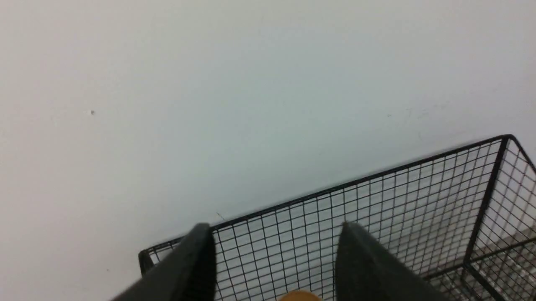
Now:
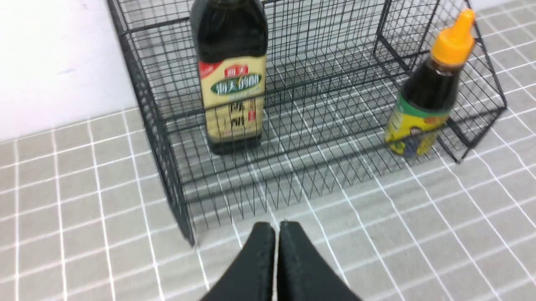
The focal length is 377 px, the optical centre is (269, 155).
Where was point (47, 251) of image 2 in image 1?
out of view
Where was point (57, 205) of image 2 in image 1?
out of view
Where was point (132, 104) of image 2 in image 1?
out of view
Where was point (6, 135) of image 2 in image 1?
out of view
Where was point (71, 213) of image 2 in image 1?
out of view
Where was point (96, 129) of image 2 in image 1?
out of view
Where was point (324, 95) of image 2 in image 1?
out of view
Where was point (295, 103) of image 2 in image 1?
out of view
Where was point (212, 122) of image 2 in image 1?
out of view
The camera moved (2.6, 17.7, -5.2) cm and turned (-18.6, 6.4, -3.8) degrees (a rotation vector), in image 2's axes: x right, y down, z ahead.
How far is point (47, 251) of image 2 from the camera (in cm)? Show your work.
In image 1: out of view, so can't triangulate
Depth by eye ~ 43.4 cm
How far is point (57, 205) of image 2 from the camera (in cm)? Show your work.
In image 1: out of view, so can't triangulate
Depth by eye ~ 46.8 cm
